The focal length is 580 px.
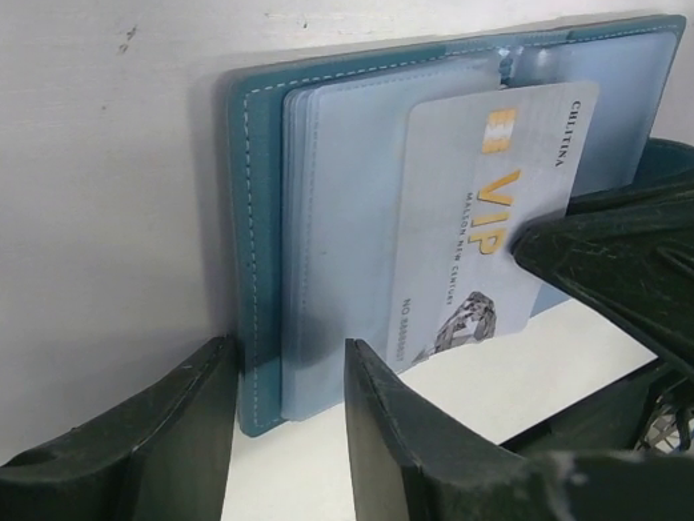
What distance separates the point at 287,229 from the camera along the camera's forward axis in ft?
0.43

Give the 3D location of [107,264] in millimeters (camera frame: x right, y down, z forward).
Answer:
(-51, 1, 119)

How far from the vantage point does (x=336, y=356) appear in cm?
15.7

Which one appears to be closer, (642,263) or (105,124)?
(105,124)

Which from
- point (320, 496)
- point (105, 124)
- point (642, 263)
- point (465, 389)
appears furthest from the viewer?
point (465, 389)

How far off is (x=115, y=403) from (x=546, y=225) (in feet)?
0.42

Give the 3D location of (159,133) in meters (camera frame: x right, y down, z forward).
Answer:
(-0.037, -0.025, 0.112)

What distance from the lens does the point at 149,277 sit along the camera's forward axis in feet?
0.41

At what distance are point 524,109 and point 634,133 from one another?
6.1 centimetres

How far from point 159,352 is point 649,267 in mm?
131

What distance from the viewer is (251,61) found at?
0.12 metres

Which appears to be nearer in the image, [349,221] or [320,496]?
[349,221]

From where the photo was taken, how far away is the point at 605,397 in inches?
13.07

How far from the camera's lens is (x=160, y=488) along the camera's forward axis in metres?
0.08

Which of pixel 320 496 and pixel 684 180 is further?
pixel 320 496

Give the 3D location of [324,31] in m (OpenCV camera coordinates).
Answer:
(-0.005, -0.048, 0.123)

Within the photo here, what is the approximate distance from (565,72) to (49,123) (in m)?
0.13

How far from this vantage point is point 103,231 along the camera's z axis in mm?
115

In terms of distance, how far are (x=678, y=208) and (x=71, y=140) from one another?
5.80 inches

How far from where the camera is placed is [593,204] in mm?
175

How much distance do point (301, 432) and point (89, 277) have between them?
0.09 m

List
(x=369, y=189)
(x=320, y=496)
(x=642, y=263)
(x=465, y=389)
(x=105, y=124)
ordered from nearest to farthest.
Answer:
1. (x=105, y=124)
2. (x=369, y=189)
3. (x=642, y=263)
4. (x=320, y=496)
5. (x=465, y=389)

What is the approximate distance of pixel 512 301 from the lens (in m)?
0.19
